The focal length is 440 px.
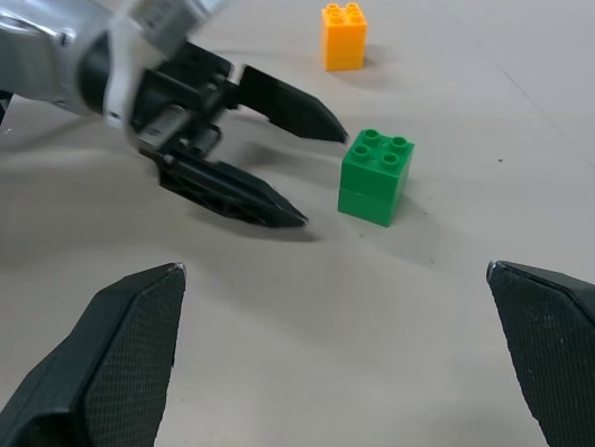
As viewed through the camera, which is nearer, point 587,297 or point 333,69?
point 587,297

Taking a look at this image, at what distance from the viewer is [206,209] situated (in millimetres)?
246

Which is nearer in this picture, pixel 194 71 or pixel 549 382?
pixel 549 382

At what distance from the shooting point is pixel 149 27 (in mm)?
187

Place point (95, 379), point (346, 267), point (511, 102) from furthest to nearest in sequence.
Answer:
point (511, 102) > point (346, 267) > point (95, 379)

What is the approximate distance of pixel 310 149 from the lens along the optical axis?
28.3 centimetres

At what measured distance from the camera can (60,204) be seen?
250 millimetres

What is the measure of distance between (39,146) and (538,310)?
300 millimetres

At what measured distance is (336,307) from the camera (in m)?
0.21

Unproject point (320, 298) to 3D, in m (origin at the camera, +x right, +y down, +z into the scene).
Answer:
(0.011, 0.035, 0.209)

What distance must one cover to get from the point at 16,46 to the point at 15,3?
0.02 m

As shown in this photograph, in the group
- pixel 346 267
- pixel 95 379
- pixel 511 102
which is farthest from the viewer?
pixel 511 102

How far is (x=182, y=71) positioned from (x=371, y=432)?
18.8 centimetres

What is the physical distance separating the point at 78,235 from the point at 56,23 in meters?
0.11

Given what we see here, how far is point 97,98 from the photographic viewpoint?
0.740ft

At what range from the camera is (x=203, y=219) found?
0.24m

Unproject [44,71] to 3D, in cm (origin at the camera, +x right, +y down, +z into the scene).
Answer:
(-12.8, -7.7, 22.3)

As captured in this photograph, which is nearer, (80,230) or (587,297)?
(587,297)

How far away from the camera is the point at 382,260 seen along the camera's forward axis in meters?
0.23

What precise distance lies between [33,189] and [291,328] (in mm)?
178

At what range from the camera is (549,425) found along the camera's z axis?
0.256 ft

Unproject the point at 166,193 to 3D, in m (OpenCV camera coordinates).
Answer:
(-0.075, -0.017, 0.255)

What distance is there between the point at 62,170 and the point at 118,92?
93mm
